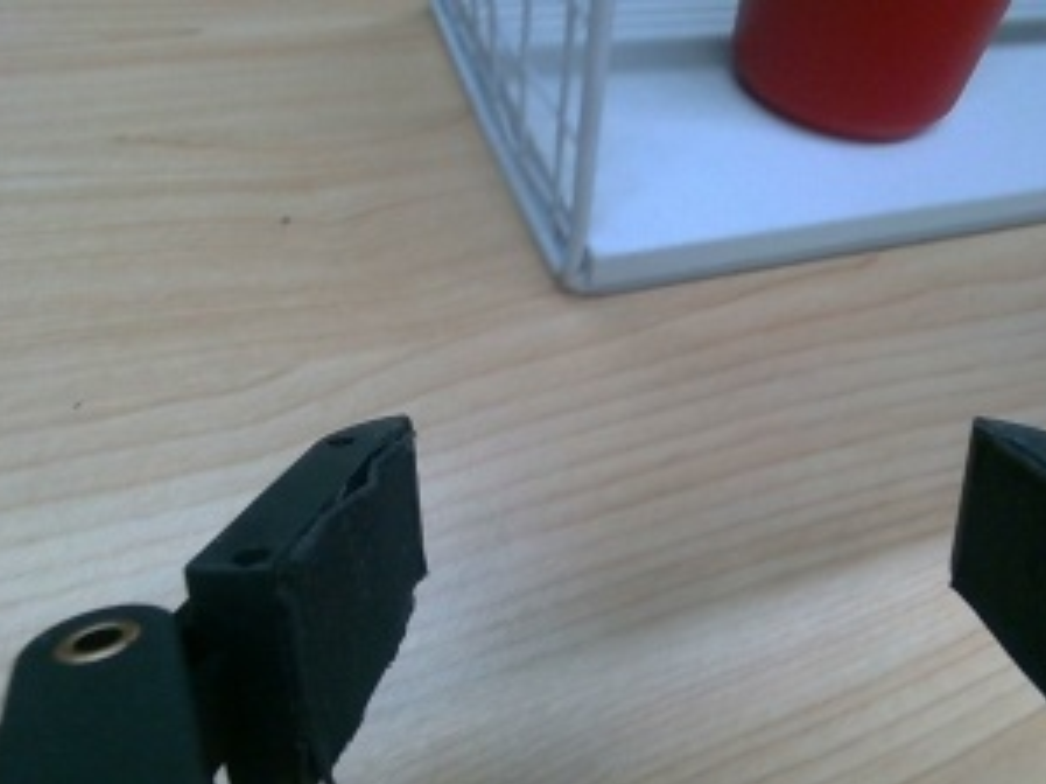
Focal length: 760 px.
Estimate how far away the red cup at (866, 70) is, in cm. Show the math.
True span: about 6.5 cm
Endpoints: (736, 70), (970, 70)
Span in the image = 970 - 736 = 234 px
Distance from the camera = focal length * true span / span in the image = 760 * 6.5 / 234 = 21.1 cm
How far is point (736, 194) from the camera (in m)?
0.201
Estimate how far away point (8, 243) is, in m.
0.179
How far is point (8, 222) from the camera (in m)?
0.183
